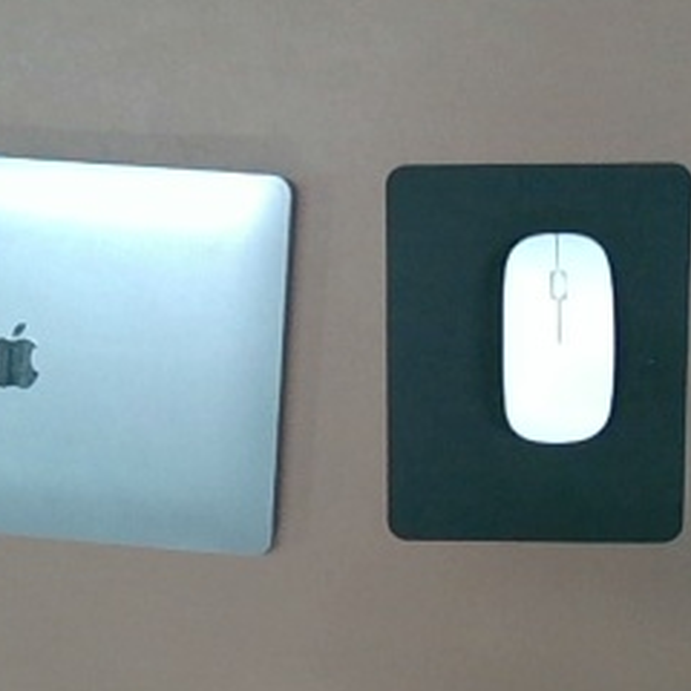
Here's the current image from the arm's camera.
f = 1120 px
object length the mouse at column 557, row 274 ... 4.3 inches
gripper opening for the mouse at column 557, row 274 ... 2.3 inches
